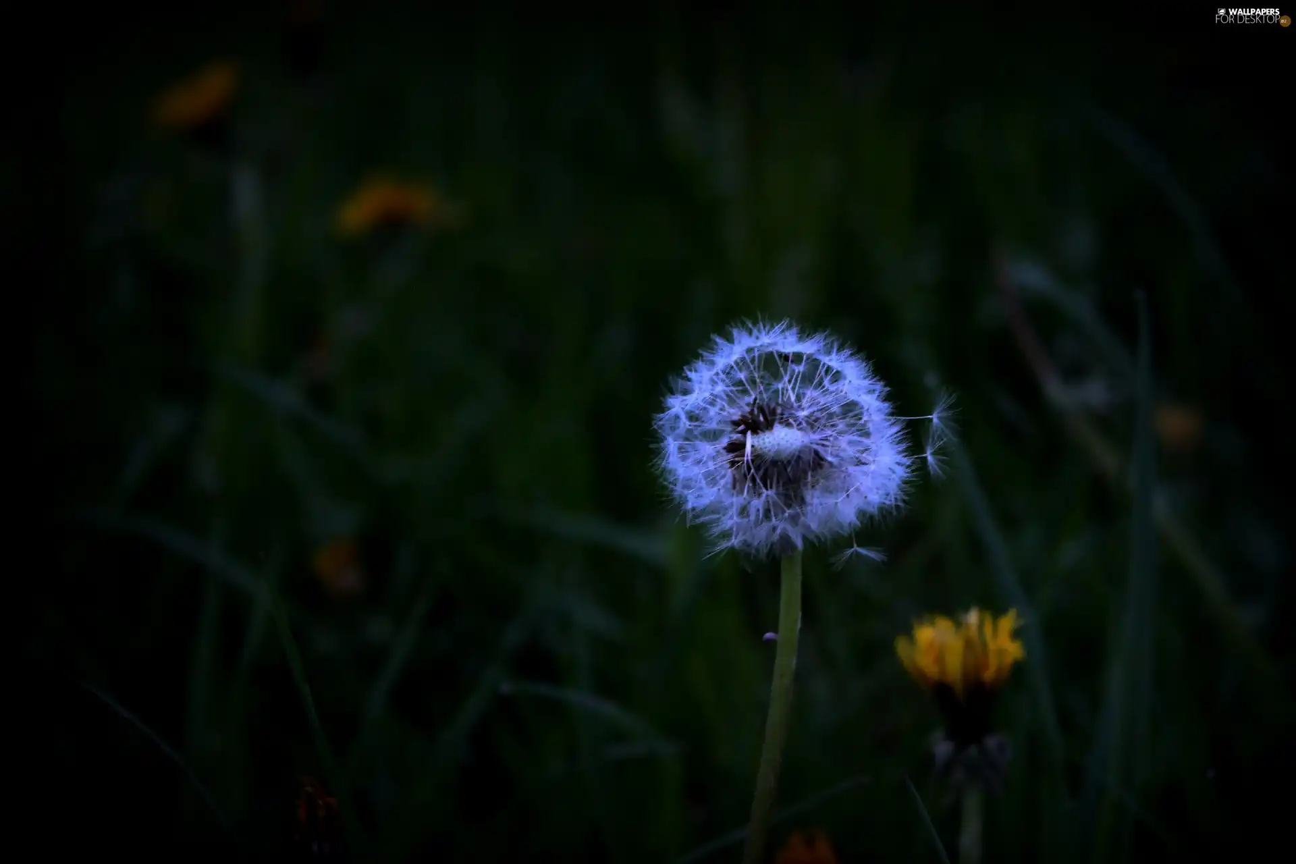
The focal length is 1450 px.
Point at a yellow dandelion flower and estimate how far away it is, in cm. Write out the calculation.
Position in the image: (963, 666)
Edges: (962, 615), (964, 745)
Size in pixels = sqrt((964 - 962)^2 + (745 - 615)^2) = 130 px
True size ≈ 2.1 cm
Distance from the camera = focal length * true size / size in pixels = 1450 * 2.1 / 130 = 23.4 cm
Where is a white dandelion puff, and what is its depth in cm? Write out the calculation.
Position in the image: (780, 441)
Edges: (656, 422), (933, 451)
Size in pixels = sqrt((933 - 656)^2 + (451 - 422)^2) = 279 px
True size ≈ 4.4 cm
Distance from the camera = focal length * true size / size in pixels = 1450 * 4.4 / 279 = 22.9 cm
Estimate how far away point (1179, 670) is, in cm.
33.6
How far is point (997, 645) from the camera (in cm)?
23.5
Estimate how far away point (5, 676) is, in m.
0.337
